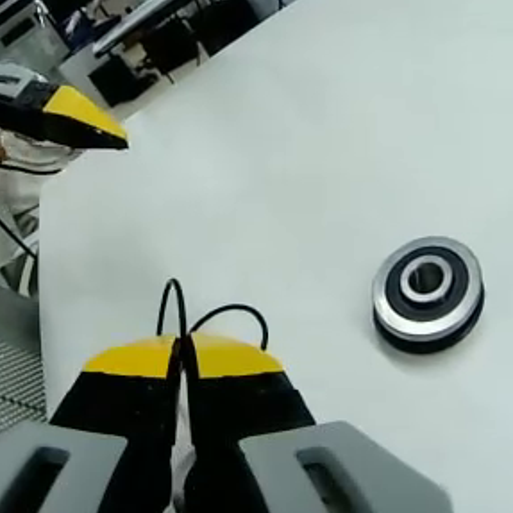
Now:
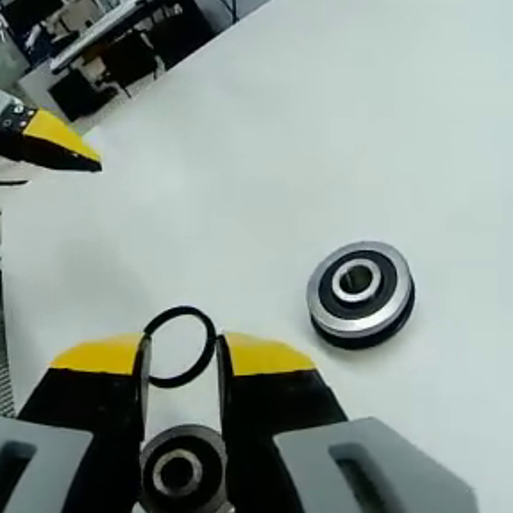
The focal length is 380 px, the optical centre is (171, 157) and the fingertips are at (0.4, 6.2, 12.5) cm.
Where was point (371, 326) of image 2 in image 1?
[441, 329]
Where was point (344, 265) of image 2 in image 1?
[413, 261]
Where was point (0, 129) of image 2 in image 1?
[20, 107]
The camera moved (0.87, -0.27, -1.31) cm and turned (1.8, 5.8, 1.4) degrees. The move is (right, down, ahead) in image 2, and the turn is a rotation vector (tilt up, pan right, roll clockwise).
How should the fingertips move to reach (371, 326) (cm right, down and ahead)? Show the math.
Match in image 1: (441, 329)
Lens distortion: too large to triangulate
Depth by eye ≈ 11.1 cm
Right of the camera ≈ 7.1 cm
Down from the camera ≈ 6.0 cm
From the fingertips = (right, down, depth) − fingertips = (7.1, 6.0, 11.1) − (0.4, 6.2, 12.5) = (6.7, -0.2, -1.4) cm
If I closed now, would that point be between the fingertips? no
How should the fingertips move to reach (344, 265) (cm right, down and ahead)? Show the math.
Match in image 1: (413, 261)
Lens distortion: too large to triangulate
Depth by eye ≈ 13.5 cm
Right of the camera ≈ 6.8 cm
Down from the camera ≈ 4.3 cm
From the fingertips = (right, down, depth) − fingertips = (6.8, 4.3, 13.5) − (0.4, 6.2, 12.5) = (6.4, -1.9, 1.0) cm
If I closed now, would that point be between the fingertips? no
